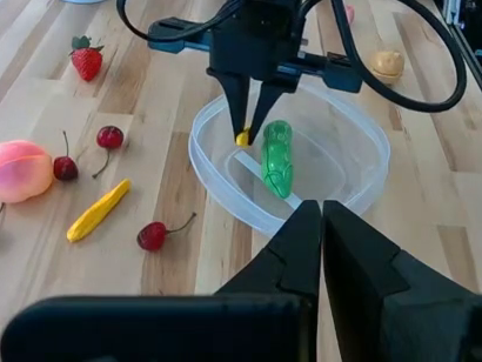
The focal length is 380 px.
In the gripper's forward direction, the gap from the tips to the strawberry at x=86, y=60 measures 33.5 centimeters.
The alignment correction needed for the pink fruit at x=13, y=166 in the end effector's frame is 23.7 centimeters left and 5.8 centimeters down.
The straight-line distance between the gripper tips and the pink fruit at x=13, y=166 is 30.8 centimeters.
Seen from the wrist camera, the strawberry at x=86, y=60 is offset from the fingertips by 24.1 centimeters left.
